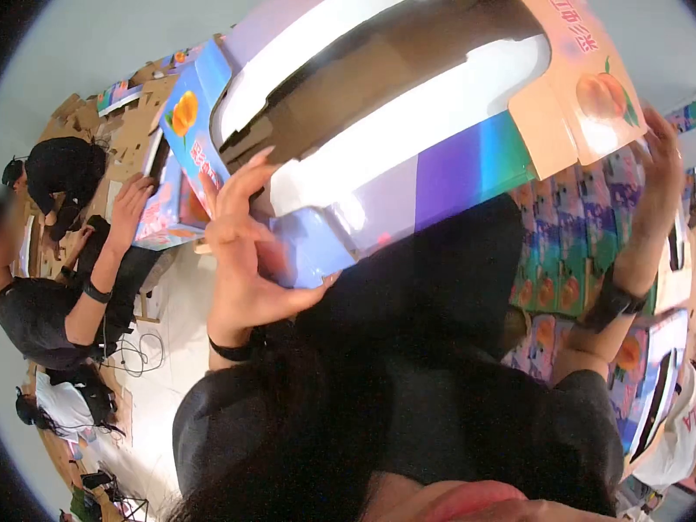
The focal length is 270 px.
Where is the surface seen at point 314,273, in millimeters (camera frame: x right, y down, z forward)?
(-28, 10, 219)

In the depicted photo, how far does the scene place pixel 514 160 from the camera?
0.459 ft

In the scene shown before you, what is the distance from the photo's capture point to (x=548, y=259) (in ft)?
1.789

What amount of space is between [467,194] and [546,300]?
597 millimetres

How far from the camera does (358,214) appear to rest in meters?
0.192

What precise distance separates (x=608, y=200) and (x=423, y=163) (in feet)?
1.613

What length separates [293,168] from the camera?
0.183 m

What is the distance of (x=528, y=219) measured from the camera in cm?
64.1

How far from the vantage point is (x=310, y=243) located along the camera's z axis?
8.05 inches

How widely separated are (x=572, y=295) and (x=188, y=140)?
0.733 m

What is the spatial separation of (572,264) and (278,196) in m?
0.624

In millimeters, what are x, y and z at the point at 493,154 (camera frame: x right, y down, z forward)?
(93, -69, 143)

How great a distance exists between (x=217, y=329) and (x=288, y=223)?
0.431 feet

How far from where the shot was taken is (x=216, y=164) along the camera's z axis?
0.207m

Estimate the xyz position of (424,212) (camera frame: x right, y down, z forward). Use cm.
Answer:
(5.3, -3.3, 17.7)

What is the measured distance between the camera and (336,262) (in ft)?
0.673

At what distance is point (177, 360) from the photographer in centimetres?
91.7
